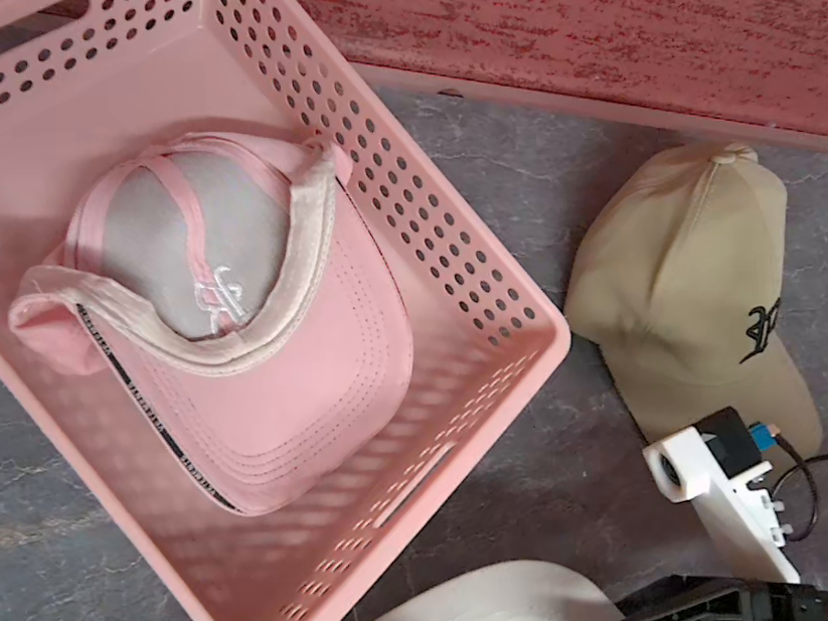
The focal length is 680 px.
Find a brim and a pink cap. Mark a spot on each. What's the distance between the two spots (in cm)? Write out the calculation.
Brim: at (509, 618), depth: about 35.6 cm
Pink cap: at (213, 283), depth: about 41.6 cm
Gap across the image: about 24.0 cm
Depth gap = 41.6 - 35.6 = 6.0 cm
Distance = sqrt(gap across the image^2 + depth gap^2) = sqrt(24.0^2 + 6.0^2) = 24.7 cm
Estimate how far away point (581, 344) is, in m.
0.509
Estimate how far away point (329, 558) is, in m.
0.379
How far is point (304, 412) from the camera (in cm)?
40.8
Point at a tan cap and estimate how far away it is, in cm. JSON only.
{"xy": [676, 266], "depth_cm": 45.6}
